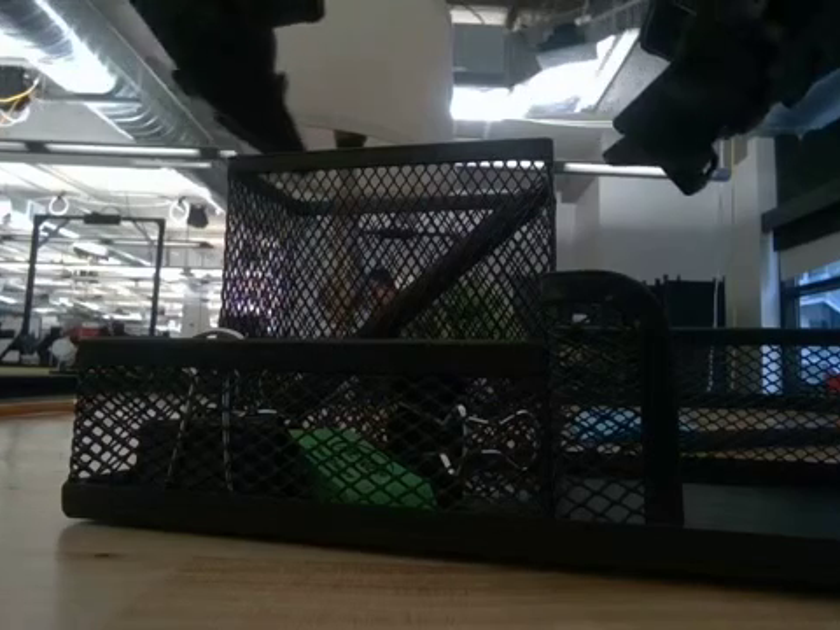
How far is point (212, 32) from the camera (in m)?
0.316
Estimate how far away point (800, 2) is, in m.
0.286
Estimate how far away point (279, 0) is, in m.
0.366
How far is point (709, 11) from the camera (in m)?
0.370
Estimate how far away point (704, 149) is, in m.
0.387
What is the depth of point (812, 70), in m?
0.367
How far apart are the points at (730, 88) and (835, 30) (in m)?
0.099
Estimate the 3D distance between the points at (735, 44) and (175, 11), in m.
0.300
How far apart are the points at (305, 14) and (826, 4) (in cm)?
31.2
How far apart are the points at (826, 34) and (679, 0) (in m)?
0.092
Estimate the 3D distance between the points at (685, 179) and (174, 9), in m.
0.371
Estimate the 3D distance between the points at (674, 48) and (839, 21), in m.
0.097
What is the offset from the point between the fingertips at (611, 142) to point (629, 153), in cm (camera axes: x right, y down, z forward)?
1.6, 0.3, 1.5
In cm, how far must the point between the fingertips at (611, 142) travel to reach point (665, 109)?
3.7
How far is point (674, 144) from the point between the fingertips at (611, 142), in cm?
5.4
